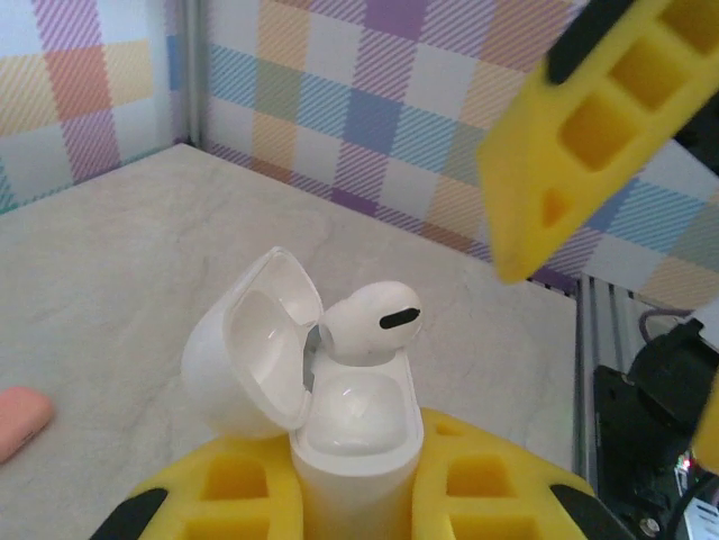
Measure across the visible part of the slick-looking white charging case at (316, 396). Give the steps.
Actual size ~ 3.9 cm
Endpoints: (182, 369), (420, 417)
Apparent size = sqrt((420 - 182)**2 + (417 - 369)**2) = 243 px
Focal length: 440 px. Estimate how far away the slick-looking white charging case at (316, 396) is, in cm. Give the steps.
Distance = focal length * actual size / apparent size = 440 * 3.9 / 243 = 7.1 cm
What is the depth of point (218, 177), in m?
0.721
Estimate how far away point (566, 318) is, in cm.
59.3
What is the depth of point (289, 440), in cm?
7.0
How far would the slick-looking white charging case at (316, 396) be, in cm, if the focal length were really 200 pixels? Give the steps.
Distance = focal length * actual size / apparent size = 200 * 3.9 / 243 = 3.2 cm
